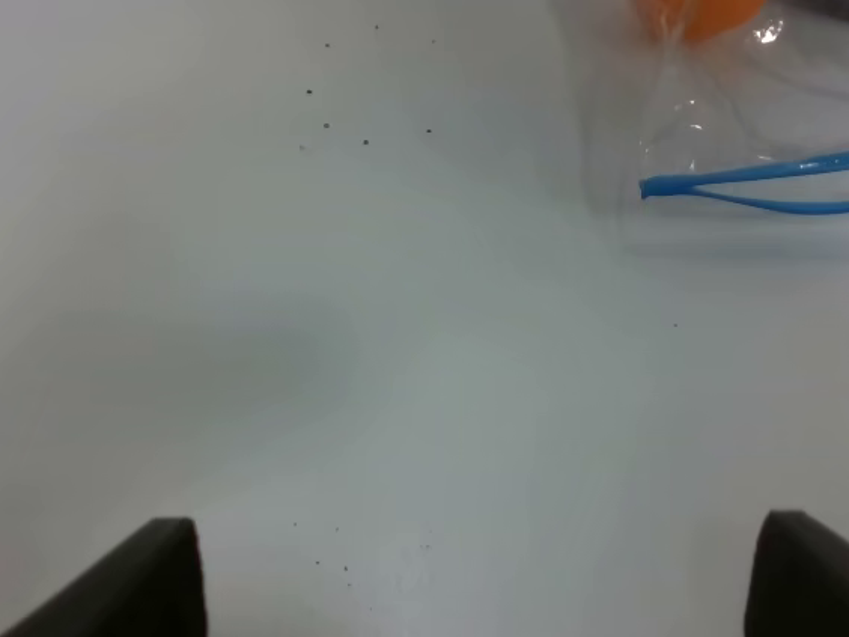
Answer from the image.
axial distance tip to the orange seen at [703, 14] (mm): 274
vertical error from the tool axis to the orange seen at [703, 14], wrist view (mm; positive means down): -59
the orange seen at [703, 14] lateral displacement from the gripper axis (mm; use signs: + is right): 94
